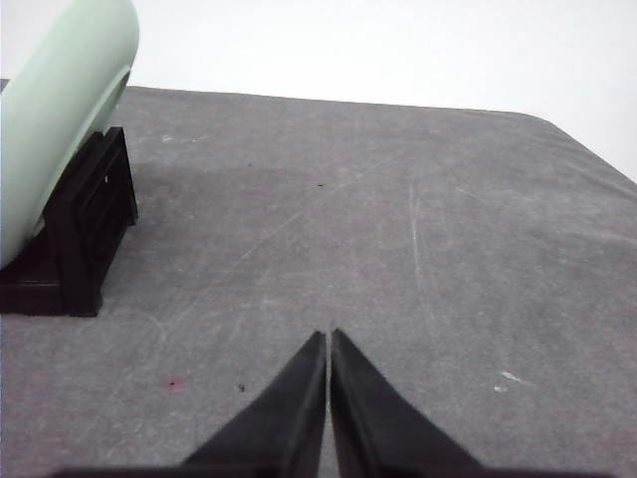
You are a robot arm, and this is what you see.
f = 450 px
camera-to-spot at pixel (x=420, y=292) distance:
324 mm.
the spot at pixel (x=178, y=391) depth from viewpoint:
238 mm.
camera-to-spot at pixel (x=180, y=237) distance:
356 mm.
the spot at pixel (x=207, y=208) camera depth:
394 mm.
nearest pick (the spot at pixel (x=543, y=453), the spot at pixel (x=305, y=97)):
The spot at pixel (x=543, y=453).
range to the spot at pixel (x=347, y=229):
386 mm.
